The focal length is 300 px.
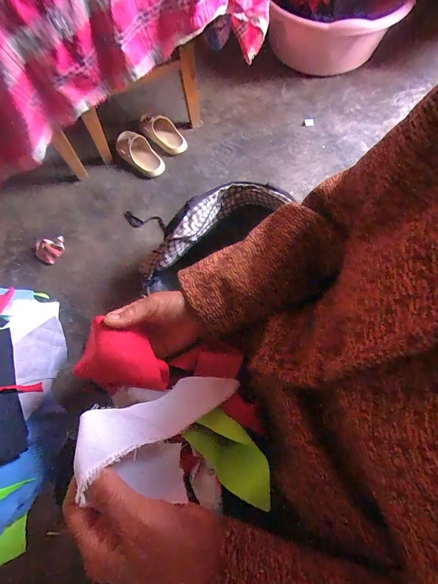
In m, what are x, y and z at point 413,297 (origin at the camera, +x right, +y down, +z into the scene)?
(0.113, 0.003, 0.177)

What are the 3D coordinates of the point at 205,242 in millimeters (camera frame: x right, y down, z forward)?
(-38, -139, 857)

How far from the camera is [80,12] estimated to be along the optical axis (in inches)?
23.63

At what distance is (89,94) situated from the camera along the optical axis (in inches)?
29.52

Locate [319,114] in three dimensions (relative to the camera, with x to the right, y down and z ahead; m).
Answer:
(0.370, -0.651, 1.115)

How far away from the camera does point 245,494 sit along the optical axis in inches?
11.16

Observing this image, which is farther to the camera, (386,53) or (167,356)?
(386,53)

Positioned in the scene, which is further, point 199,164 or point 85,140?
point 199,164

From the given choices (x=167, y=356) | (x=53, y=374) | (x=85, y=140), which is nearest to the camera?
(x=167, y=356)

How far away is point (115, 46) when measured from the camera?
0.670 meters

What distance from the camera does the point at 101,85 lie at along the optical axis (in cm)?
75.7

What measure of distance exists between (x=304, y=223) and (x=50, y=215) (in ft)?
3.024

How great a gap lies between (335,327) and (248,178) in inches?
34.77

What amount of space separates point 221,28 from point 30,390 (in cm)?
97.0

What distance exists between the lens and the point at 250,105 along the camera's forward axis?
1156 mm

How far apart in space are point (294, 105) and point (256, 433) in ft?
3.985

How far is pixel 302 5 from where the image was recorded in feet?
3.362

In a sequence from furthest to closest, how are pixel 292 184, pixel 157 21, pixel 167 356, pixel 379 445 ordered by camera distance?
pixel 292 184, pixel 157 21, pixel 167 356, pixel 379 445

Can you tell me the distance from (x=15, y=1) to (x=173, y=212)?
553mm

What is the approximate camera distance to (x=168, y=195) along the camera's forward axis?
1004mm

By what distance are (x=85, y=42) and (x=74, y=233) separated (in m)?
0.505

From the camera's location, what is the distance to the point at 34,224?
3.173ft
